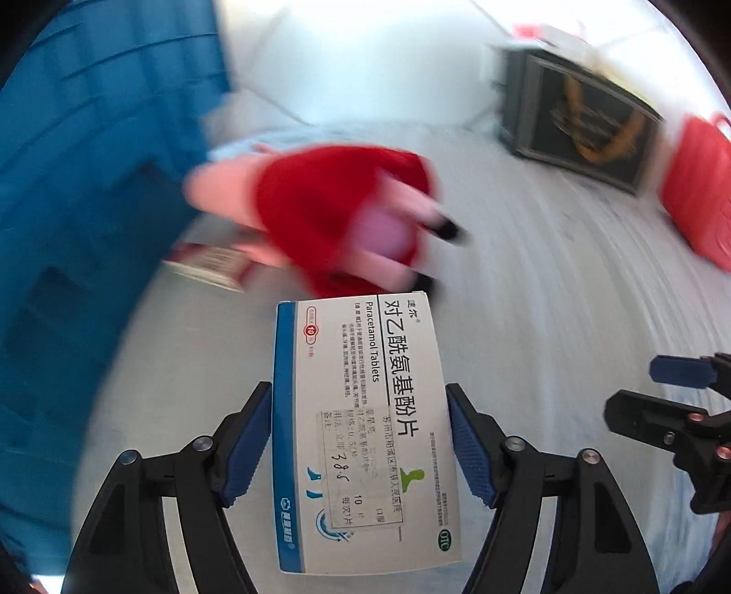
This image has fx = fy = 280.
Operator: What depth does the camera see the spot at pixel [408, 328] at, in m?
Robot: Approximately 0.122 m
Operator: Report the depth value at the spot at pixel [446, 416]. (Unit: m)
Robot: Approximately 0.099 m
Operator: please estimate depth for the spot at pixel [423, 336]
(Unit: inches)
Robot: Approximately 4.7 in
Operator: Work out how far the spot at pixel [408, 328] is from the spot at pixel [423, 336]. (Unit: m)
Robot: Approximately 0.007 m
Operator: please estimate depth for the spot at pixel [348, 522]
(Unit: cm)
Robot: Approximately 7.6 cm
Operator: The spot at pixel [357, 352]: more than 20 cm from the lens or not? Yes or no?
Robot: No
